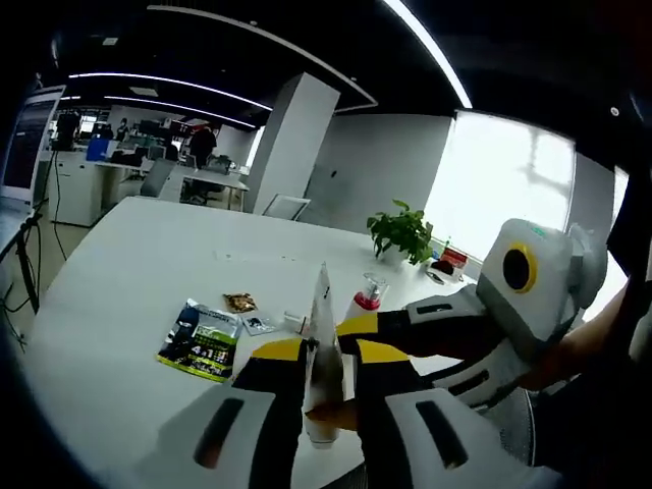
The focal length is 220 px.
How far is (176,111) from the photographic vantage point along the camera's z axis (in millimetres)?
4072

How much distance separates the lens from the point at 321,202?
12.691 feet

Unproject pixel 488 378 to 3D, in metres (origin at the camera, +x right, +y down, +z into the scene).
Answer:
(0.087, 0.074, 0.077)

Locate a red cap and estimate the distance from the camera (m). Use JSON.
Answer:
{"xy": [367, 296], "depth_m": 0.333}

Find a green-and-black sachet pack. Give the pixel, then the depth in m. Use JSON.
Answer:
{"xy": [201, 342], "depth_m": 0.269}

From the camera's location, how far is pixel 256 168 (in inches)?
116.52

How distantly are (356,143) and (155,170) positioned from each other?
120.97 inches

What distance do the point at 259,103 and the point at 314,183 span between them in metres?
2.652

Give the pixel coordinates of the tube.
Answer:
(323, 357)

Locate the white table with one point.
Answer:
[132, 265]

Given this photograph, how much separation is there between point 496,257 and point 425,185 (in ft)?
9.115

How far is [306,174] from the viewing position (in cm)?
319.3

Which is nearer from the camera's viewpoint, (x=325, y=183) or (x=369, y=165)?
(x=369, y=165)

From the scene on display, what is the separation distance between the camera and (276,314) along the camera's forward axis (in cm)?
42.9

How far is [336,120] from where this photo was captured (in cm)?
385.8

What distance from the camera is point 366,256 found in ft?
3.735

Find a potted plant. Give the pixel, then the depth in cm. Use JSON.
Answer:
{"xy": [401, 231], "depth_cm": 105.2}

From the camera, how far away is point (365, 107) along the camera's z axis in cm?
326.7

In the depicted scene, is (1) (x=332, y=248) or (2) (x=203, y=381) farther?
(1) (x=332, y=248)

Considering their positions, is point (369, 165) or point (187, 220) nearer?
point (187, 220)

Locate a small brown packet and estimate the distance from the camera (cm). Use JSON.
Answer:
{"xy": [240, 302], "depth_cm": 41.8}

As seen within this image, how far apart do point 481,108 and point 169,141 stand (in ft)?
18.706

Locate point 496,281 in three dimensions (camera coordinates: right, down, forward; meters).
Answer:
(0.104, 0.024, 0.105)
